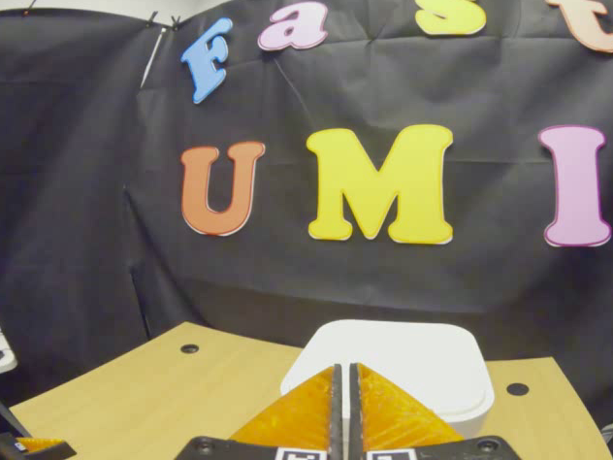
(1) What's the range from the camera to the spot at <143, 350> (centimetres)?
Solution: 76.9
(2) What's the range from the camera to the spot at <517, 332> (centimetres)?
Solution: 58.5
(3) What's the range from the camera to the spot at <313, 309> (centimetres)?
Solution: 80.2
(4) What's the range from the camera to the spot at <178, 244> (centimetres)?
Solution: 96.2
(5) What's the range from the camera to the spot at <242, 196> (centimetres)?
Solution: 85.8
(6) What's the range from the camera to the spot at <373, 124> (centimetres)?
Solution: 68.2
